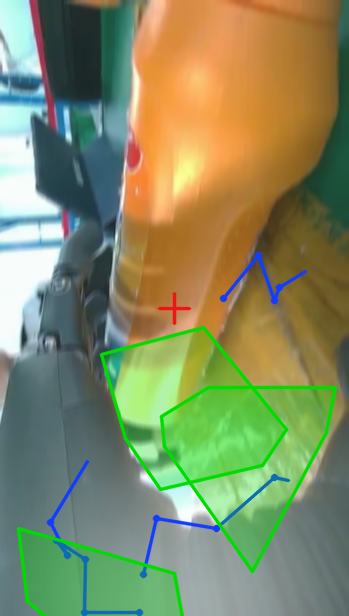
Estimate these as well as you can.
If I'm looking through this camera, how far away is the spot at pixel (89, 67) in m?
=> About 0.567 metres
